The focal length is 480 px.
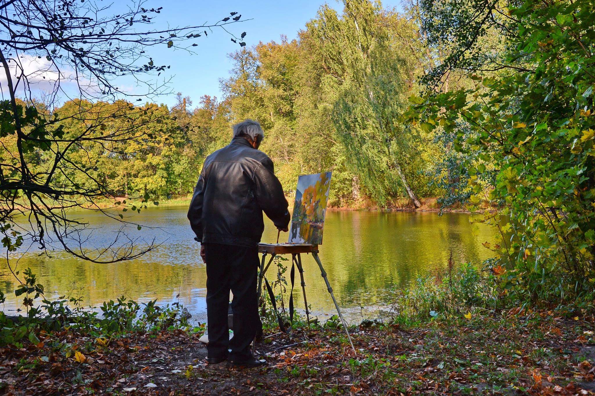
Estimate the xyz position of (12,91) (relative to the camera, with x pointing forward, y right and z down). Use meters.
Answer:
(3.01, -1.79, -0.67)

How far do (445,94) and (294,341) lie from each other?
2.31 meters

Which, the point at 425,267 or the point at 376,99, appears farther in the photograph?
the point at 376,99

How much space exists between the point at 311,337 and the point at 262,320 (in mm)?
921

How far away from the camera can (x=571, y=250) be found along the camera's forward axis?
3.95 metres

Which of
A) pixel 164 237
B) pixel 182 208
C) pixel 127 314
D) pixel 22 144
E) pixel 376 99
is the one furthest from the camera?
pixel 182 208

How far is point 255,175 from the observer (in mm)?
3061

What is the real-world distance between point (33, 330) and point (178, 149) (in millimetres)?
37074

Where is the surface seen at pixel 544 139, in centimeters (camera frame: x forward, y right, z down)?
(360, 186, -44)

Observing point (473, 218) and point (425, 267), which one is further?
point (425, 267)

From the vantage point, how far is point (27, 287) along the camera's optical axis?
4.22 meters

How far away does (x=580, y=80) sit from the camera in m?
3.42

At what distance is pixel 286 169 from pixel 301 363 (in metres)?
26.0

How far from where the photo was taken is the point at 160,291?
8.54 metres

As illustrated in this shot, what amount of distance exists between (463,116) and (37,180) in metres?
3.41

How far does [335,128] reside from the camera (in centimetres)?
2275

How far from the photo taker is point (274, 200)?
3088 millimetres

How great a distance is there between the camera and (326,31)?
23.7 m

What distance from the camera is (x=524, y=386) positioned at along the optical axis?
2.59 metres

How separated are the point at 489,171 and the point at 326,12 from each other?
740 inches

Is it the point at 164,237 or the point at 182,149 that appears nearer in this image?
the point at 164,237

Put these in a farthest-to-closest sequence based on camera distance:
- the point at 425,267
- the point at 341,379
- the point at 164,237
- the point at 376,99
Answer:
the point at 376,99 > the point at 164,237 > the point at 425,267 > the point at 341,379

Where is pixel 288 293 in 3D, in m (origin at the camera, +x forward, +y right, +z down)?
(8.23, -0.15, 1.65)
